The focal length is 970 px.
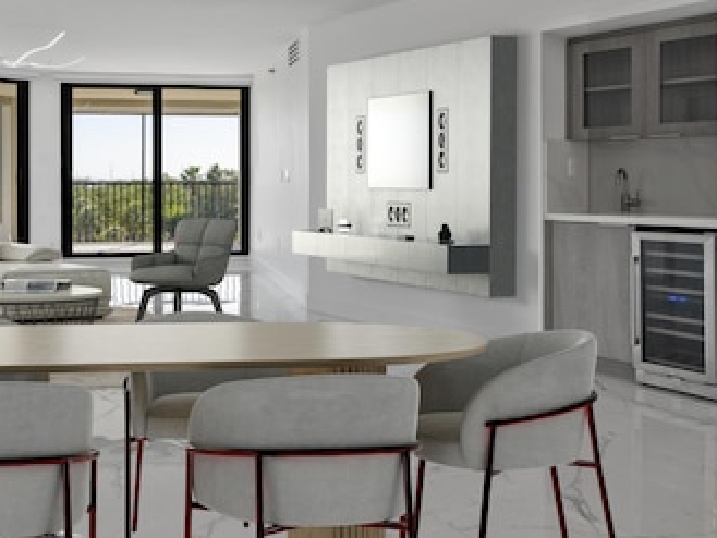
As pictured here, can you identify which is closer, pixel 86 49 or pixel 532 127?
pixel 532 127

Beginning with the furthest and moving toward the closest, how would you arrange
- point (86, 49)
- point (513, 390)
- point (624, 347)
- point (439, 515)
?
point (86, 49) → point (624, 347) → point (439, 515) → point (513, 390)

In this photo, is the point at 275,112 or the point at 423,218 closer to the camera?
the point at 423,218

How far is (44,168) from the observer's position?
1170cm

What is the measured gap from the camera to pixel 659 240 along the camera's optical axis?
570cm

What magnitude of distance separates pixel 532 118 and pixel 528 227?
0.72 meters

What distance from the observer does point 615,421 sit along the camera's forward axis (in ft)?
16.5

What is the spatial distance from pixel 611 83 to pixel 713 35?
757 millimetres

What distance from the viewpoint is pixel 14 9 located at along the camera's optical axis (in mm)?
7469

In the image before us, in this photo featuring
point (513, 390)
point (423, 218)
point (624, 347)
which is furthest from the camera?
point (423, 218)

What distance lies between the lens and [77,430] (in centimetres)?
201

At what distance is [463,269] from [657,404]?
160cm

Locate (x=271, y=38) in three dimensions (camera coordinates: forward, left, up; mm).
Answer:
(9257, 838, 2231)

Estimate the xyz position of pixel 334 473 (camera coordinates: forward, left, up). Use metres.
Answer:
(2.16, 0.06, -0.44)

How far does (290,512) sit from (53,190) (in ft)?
34.1

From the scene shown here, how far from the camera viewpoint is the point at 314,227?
8723 mm

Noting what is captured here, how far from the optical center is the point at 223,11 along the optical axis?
25.7 feet

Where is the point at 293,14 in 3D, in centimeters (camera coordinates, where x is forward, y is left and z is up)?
(795, 54, 211)

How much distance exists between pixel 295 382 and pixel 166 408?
3.09 ft

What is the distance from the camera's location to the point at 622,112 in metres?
6.33

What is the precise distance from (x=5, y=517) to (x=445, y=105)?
5.35 m

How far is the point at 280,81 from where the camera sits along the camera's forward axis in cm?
1057
